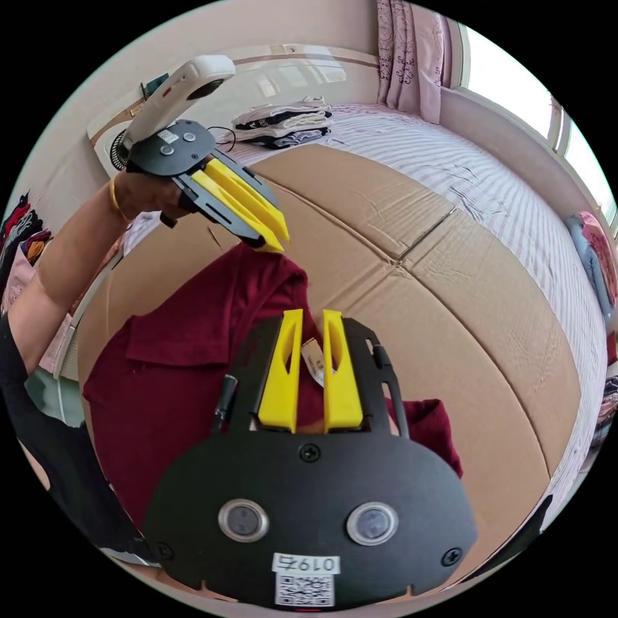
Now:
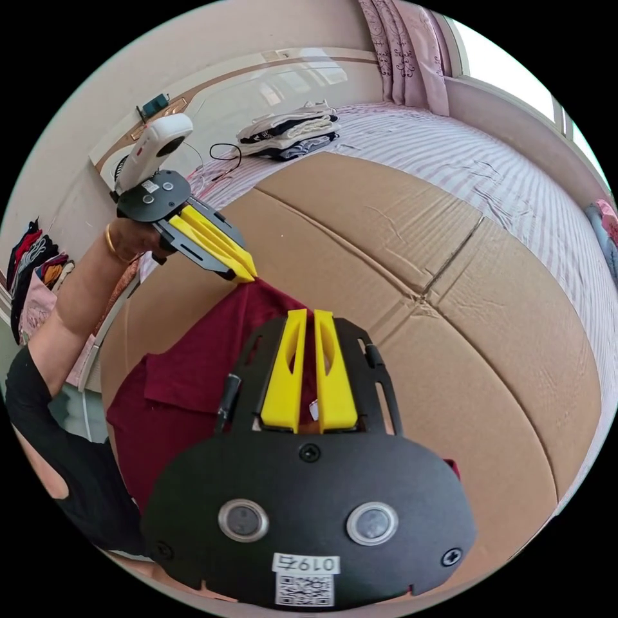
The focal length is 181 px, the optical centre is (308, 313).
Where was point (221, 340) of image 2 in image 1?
[214, 293]
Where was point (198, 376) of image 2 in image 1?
[187, 330]
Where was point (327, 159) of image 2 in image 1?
[318, 151]
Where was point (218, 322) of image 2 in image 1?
[211, 277]
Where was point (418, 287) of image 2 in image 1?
[395, 254]
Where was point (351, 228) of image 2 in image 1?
[337, 206]
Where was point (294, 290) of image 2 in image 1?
[285, 252]
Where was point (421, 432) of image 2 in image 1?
[404, 375]
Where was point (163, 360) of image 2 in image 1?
[150, 319]
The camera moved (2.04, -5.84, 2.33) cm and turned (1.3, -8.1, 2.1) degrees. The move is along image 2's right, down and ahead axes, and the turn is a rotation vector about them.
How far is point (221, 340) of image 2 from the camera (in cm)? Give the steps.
In image 1: (214, 293)
Lens distortion: too large to triangulate
Depth by eye ≈ 24.6 cm
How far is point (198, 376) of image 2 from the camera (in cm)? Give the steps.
In image 1: (187, 330)
Lens distortion: too large to triangulate
Depth by eye ≈ 23.4 cm
